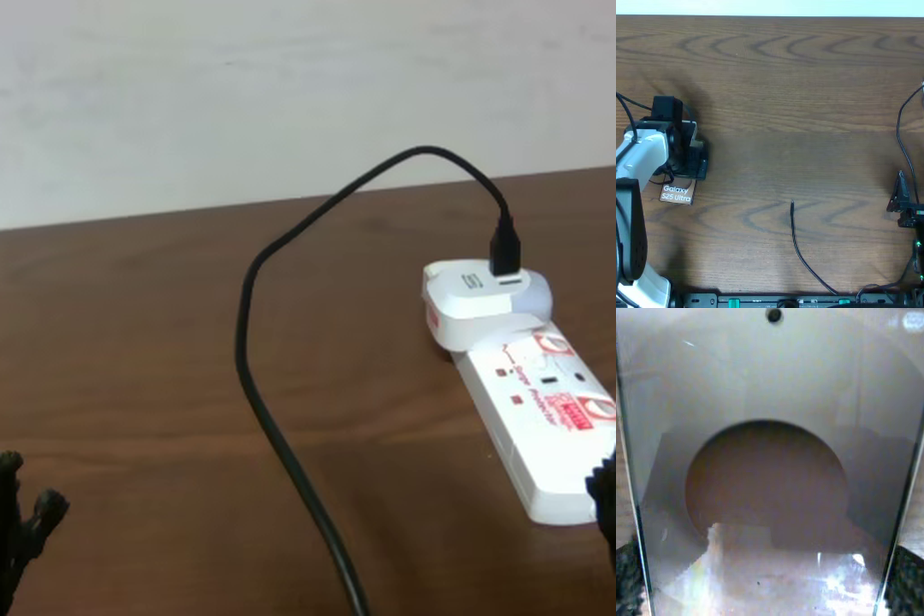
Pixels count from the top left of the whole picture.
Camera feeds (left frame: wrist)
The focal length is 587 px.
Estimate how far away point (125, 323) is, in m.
0.448
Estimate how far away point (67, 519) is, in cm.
29.7
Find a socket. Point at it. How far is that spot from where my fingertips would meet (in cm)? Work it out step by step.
Where the fingertips would meet: at (294, 503), depth ≈ 9.5 cm
Socket: at (535, 400), depth ≈ 30.4 cm
Forward = object depth − fingertip depth = 30.4 − 9.5 = 20.9 cm
Right of the fingertips ≈ 12.6 cm
Down from the fingertips ≈ 2.3 cm
Straight-line distance = √(forward² + right² + down²) = √(20.9² + 12.6² + 2.3²) = 24.5 cm
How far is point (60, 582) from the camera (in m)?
0.267
